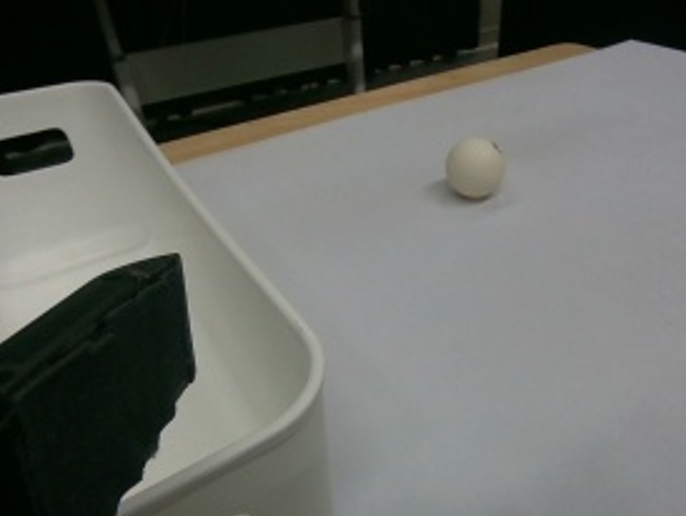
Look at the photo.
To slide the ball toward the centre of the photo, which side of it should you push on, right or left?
right
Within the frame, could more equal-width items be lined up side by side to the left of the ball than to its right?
yes
